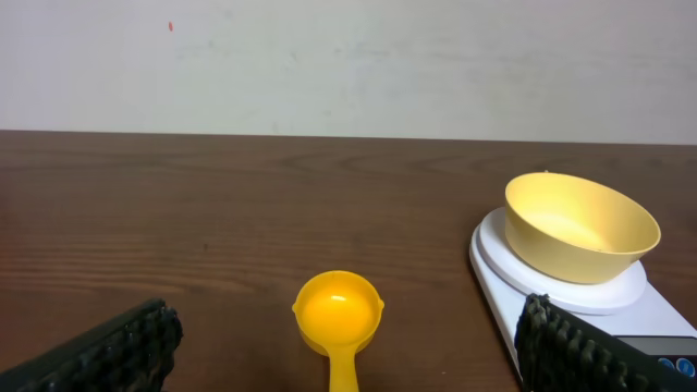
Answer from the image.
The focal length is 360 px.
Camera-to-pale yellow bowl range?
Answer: 33.8 centimeters.
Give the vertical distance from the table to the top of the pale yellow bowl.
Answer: 8.1 centimeters.
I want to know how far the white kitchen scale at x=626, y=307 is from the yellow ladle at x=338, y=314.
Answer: 23.3 centimeters.
